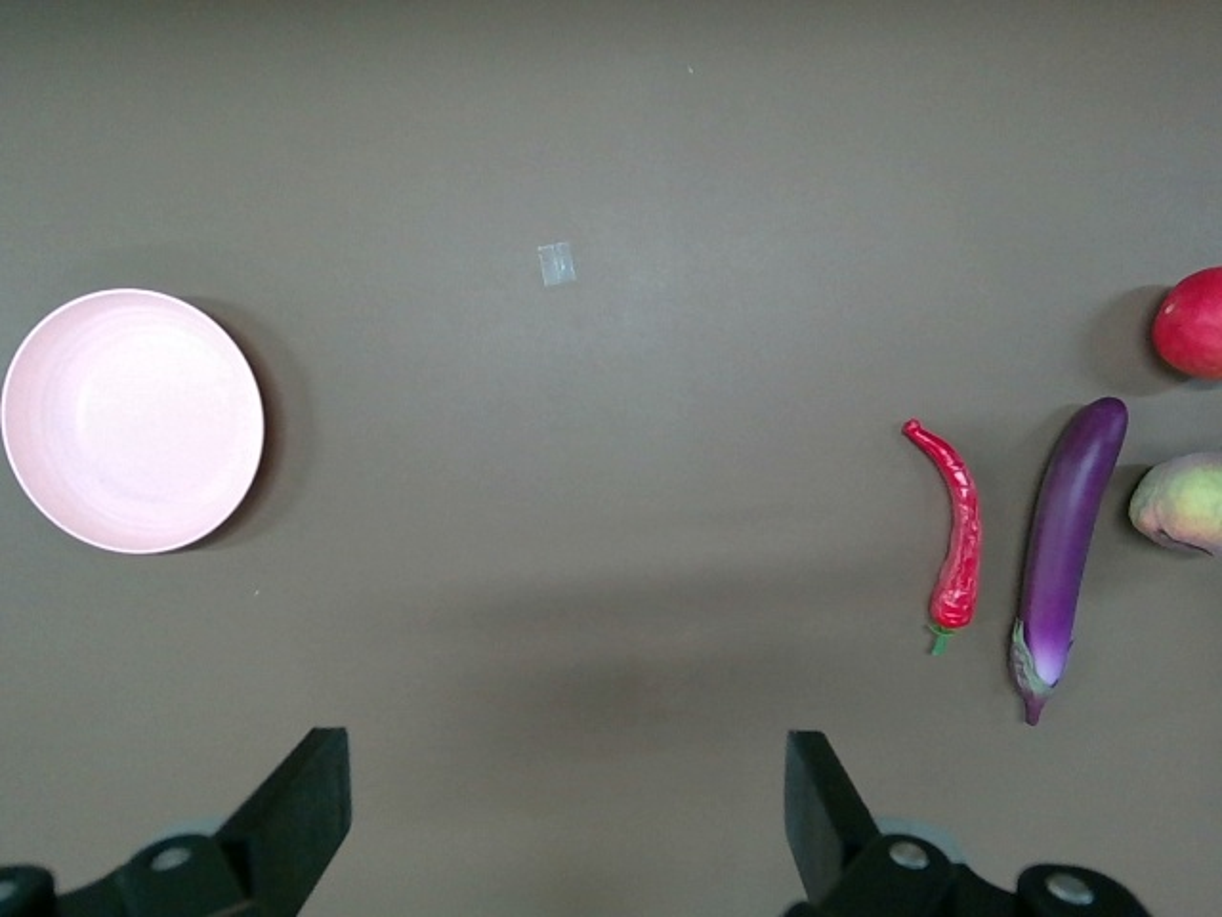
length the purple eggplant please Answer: 226 millimetres
